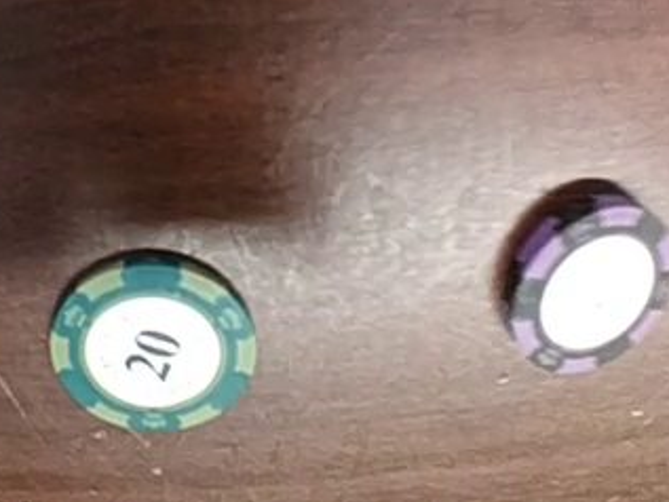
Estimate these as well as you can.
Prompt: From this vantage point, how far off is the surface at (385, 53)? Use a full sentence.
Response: The camera is separated from the surface at (385, 53) by 11.7 cm.

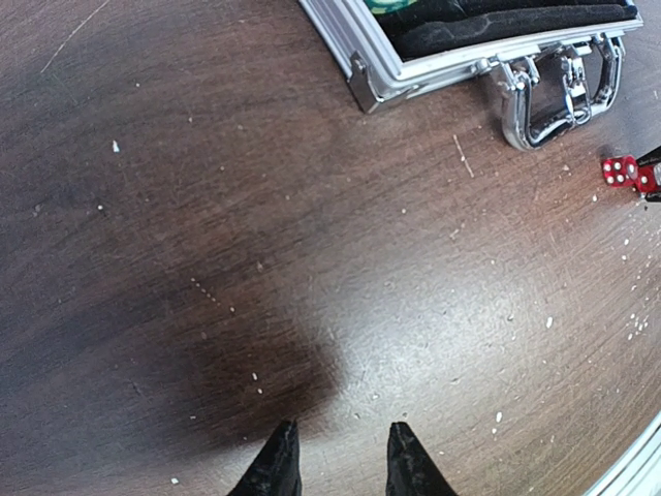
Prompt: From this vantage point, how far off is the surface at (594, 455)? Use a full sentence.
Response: The camera is separated from the surface at (594, 455) by 16.2 cm.

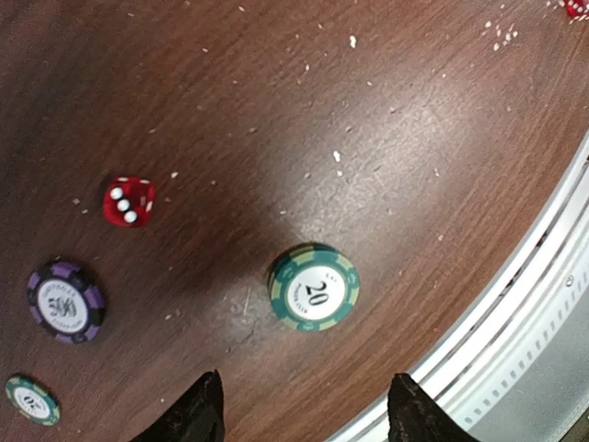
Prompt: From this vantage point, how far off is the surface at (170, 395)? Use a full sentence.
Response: The camera is separated from the surface at (170, 395) by 13.8 cm.

